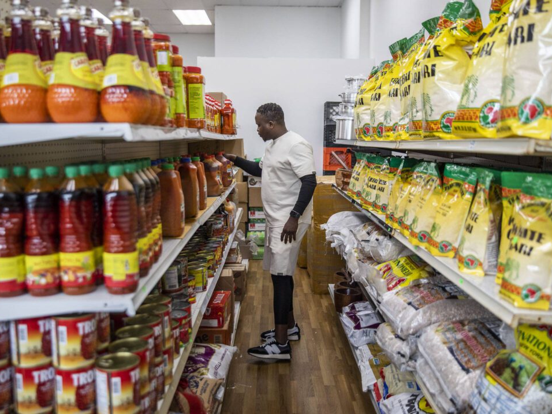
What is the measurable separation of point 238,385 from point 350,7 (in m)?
6.25

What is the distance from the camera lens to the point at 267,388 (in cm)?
300

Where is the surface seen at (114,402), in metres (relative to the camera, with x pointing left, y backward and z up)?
(0.44, -1.22, -0.54)

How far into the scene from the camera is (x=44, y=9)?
1.24 meters

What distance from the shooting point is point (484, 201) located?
1.52 meters

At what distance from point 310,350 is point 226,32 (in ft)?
21.6

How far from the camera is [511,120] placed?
1.19m

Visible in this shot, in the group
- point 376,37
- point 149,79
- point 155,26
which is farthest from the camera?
point 155,26

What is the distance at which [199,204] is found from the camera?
2.53 m

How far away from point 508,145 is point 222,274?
2.82 metres

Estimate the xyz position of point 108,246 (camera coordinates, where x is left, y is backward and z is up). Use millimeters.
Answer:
(447, -1193, -105)

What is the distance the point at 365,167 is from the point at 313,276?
186cm

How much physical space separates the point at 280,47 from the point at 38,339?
8.04 meters

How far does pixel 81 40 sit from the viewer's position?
118cm

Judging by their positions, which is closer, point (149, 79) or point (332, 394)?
point (149, 79)

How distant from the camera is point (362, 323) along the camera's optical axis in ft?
10.7

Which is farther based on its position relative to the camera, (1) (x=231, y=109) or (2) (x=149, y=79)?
(1) (x=231, y=109)

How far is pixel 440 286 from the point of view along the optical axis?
2.15 metres

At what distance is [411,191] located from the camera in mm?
2159

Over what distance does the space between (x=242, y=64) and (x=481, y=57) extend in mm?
5642

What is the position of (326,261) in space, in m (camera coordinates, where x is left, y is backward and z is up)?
(-0.54, -4.74, -0.58)

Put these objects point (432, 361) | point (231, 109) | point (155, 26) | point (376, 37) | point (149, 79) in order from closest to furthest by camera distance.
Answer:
point (149, 79)
point (432, 361)
point (231, 109)
point (376, 37)
point (155, 26)

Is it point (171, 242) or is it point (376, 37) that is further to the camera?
point (376, 37)
